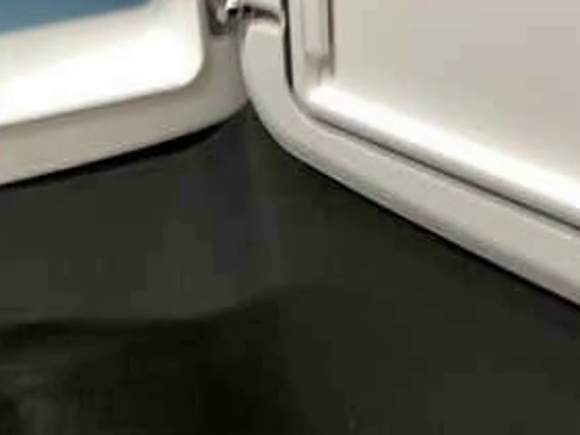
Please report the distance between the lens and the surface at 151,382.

Looks like 26.1 cm.

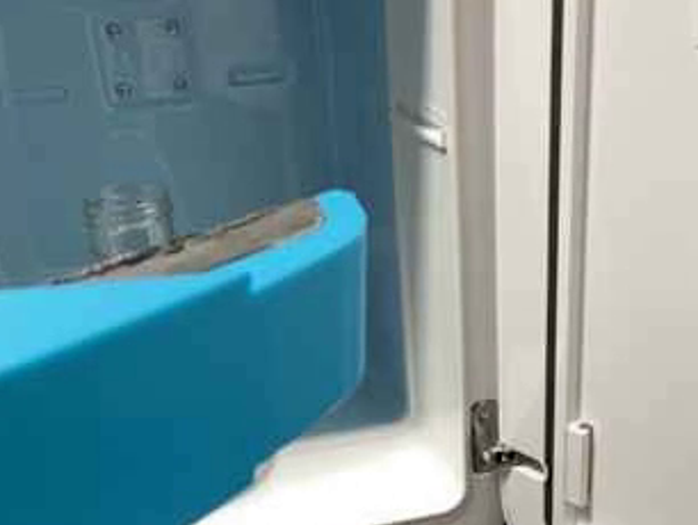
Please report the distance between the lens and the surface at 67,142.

Looks like 54.8 cm.

